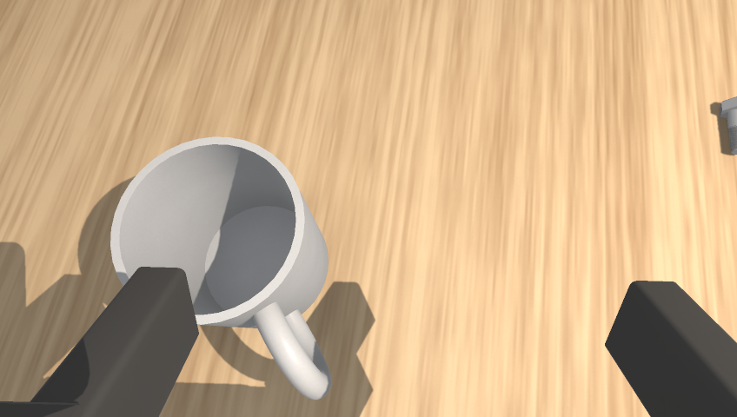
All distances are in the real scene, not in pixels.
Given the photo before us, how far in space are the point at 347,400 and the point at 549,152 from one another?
0.171 meters

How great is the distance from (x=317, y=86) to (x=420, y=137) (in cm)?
6.9

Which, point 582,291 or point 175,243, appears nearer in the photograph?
point 175,243

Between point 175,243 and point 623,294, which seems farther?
point 623,294

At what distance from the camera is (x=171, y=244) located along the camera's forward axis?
0.586 feet

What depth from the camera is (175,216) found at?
0.177 metres

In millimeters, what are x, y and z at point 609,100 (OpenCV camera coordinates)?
(141, -63, 244)

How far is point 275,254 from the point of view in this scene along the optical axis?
0.215 m

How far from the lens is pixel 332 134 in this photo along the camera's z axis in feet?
0.786

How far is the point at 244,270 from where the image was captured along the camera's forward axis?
0.700ft

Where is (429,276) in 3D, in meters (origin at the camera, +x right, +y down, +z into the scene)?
(0.032, 0.035, 0.215)

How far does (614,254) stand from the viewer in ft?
0.714

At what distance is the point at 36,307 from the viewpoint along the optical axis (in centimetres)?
21.3

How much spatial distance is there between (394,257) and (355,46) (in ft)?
0.438

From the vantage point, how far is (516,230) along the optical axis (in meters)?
0.222

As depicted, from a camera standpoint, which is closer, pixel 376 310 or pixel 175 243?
pixel 175 243
